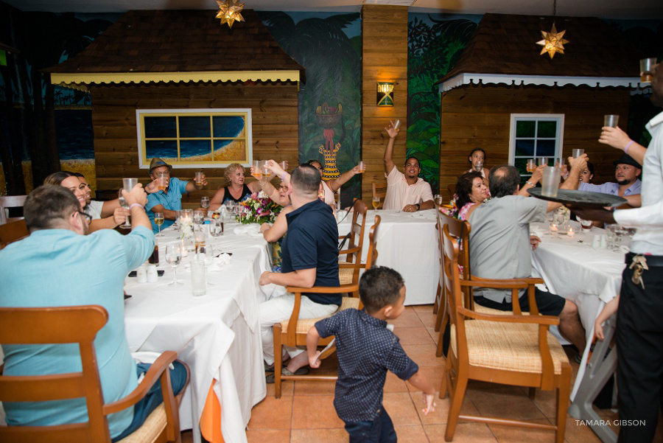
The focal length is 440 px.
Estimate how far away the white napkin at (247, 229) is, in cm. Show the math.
Endpoints: (233, 229), (260, 229)
Actual size ≈ 23.9 cm
Apparent size = 260 − 233 = 27 px
Depth = focal length × actual size ÷ apparent size = 440 × 23.9 ÷ 27 = 389.5 cm
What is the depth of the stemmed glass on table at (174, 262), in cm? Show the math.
Endpoints: (173, 241), (174, 285)
Actual size ≈ 25.2 cm
Apparent size = √((174 − 173)² + (285 − 241)²) = 44 px
Depth = focal length × actual size ÷ apparent size = 440 × 25.2 ÷ 44 = 252.0 cm
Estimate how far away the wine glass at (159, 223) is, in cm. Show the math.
Endpoints: (159, 212), (158, 232)
Actual size ≈ 15.7 cm
Apparent size = √((159 − 158)² + (232 − 212)²) = 20 px
Depth = focal length × actual size ÷ apparent size = 440 × 15.7 ÷ 20 = 345.4 cm
